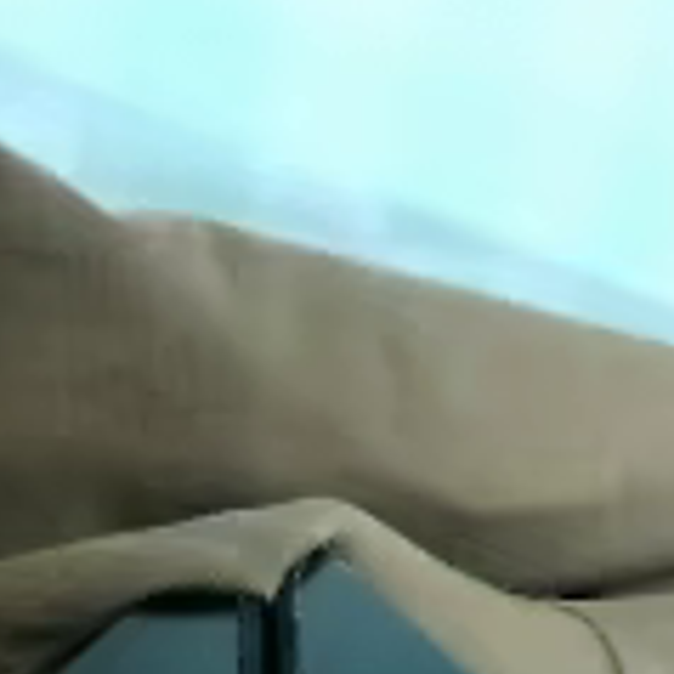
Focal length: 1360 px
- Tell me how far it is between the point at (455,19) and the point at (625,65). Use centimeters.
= 6.2
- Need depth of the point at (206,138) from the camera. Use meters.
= 0.238
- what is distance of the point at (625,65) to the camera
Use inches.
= 12.7
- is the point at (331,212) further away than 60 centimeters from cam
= no
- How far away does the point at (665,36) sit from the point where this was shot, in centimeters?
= 33.1
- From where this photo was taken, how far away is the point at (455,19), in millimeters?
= 278
